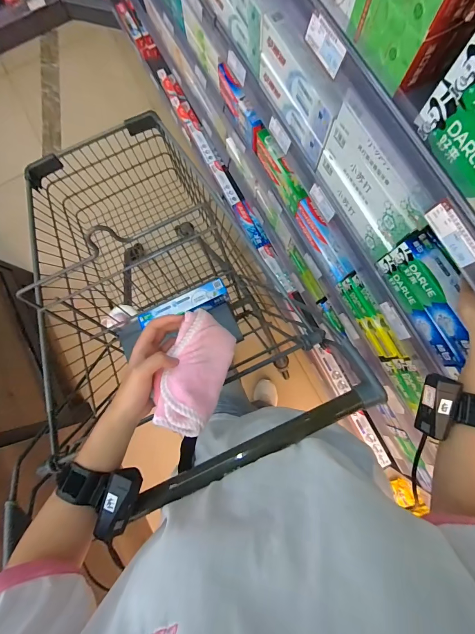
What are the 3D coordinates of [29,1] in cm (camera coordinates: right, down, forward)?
(-110.2, -167.0, 158.9)

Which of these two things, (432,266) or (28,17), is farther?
(28,17)

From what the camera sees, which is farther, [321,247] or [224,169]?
[224,169]

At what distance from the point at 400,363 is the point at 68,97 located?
2.117 metres

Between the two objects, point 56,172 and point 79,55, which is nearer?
point 56,172

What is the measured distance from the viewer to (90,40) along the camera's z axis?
1.684 metres

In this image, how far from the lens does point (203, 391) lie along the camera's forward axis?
0.358m

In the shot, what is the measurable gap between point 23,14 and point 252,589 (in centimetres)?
258.5

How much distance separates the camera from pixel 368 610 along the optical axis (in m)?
0.181

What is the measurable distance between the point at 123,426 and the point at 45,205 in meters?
0.700

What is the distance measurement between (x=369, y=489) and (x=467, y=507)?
0.464 ft

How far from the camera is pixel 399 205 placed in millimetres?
424

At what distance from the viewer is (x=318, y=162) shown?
0.547 metres

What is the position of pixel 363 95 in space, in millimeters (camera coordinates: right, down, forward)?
(155, -274, 371)

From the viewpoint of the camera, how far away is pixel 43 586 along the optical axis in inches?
10.77

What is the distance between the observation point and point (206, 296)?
0.657 metres

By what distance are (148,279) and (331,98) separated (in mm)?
716

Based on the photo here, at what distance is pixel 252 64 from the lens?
598 millimetres

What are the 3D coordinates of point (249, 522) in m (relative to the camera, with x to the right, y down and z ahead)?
(0.011, 0.175, 0.256)

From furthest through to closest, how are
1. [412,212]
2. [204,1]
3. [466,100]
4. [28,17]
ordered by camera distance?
[28,17] > [204,1] > [412,212] > [466,100]

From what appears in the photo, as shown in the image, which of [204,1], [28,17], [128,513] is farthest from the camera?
[28,17]

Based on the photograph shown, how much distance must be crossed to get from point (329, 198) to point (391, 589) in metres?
0.548

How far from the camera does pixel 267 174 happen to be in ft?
2.712
